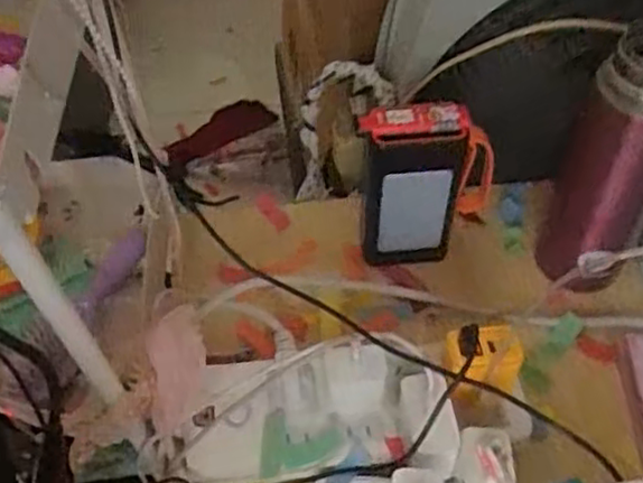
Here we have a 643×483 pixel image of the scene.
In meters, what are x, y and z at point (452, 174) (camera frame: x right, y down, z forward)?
(0.093, -0.049, 0.552)

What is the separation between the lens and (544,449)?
0.55m

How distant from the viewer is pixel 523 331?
1.979ft

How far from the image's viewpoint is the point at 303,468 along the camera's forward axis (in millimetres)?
519

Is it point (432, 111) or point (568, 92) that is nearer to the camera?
point (432, 111)

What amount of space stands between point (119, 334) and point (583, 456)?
1.133 ft

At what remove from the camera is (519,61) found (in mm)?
613

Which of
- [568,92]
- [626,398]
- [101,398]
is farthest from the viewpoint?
[568,92]

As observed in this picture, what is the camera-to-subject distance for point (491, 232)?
28.66 inches

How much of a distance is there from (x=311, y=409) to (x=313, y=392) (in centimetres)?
1.1

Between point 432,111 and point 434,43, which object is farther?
point 434,43

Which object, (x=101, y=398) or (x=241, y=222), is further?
(x=241, y=222)

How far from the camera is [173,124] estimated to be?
1.79m

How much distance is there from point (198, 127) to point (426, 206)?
4.359ft

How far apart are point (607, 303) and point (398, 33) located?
0.903 ft

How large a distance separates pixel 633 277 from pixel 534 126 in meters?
0.15

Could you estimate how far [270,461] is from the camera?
1.724ft

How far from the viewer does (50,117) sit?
0.39 metres

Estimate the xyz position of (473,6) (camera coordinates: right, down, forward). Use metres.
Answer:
(0.117, -0.182, 0.584)

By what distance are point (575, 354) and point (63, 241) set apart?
17.30 inches

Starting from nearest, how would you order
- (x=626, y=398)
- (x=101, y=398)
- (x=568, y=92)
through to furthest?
(x=101, y=398) < (x=626, y=398) < (x=568, y=92)

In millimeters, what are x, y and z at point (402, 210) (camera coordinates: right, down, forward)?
(60, -24, 577)

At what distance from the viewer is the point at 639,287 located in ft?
2.00
